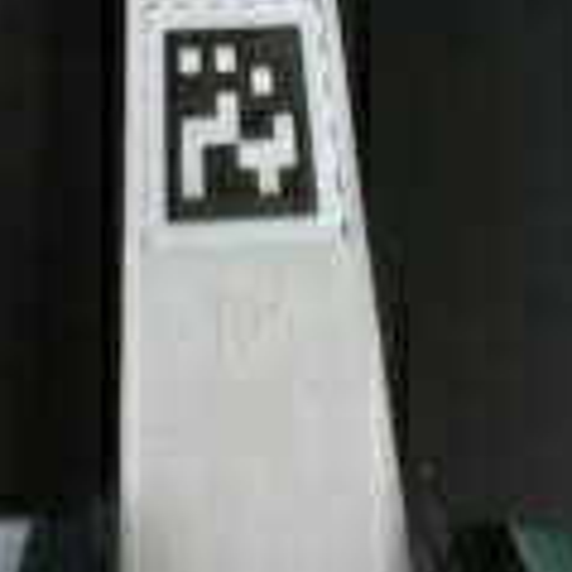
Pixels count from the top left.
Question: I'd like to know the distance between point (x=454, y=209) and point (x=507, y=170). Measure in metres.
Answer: About 0.012 metres

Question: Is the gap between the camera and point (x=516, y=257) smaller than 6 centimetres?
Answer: No

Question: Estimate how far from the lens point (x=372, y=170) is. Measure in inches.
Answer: About 5.5 inches

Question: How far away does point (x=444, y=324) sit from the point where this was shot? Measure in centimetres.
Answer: About 12.9 centimetres

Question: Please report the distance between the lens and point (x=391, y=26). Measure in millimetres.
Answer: About 153 millimetres

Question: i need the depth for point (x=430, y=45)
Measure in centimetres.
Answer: About 15.2 centimetres

